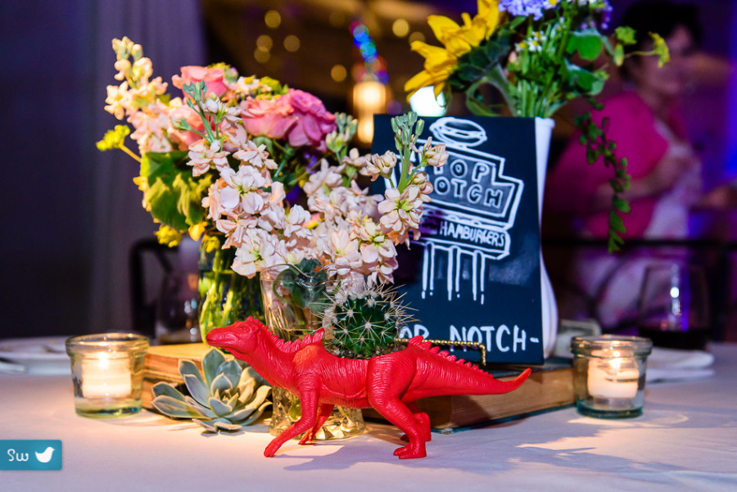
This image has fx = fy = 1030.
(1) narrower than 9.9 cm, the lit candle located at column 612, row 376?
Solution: yes
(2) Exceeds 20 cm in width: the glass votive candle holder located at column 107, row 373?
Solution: no
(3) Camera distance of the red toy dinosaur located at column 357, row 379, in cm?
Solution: 76.2 cm or so.
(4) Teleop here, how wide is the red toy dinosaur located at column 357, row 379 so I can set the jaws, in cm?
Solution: Somewhere near 7.2 cm.
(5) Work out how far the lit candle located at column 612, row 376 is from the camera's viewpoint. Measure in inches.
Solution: I'd say 35.3 in.
